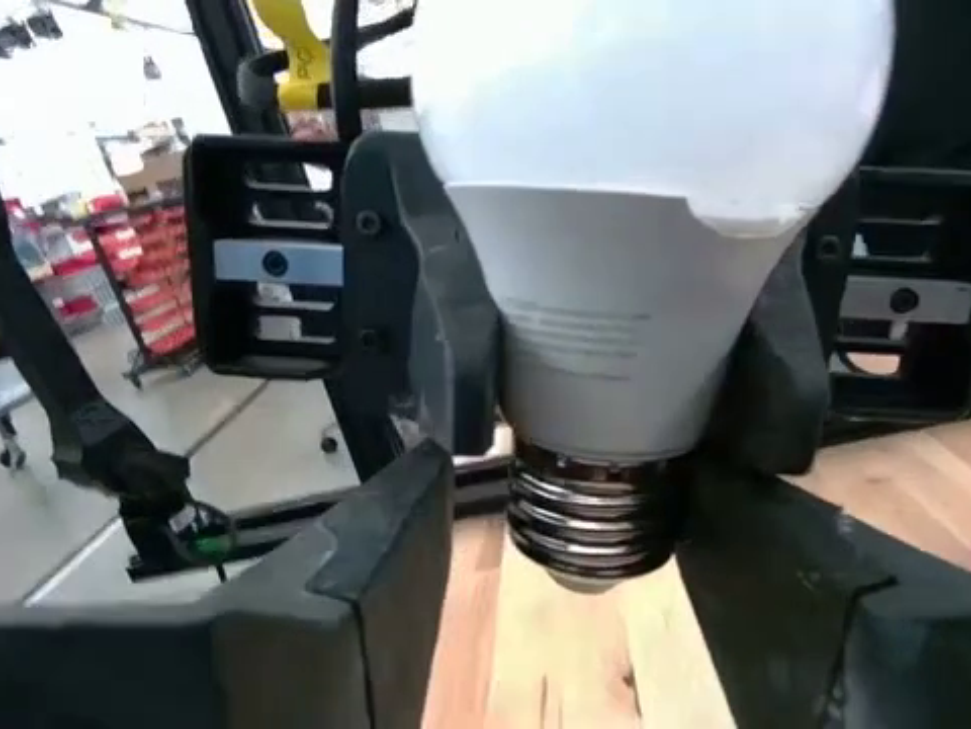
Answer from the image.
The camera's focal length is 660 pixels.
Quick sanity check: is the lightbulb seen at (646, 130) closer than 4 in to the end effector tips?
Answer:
Yes.
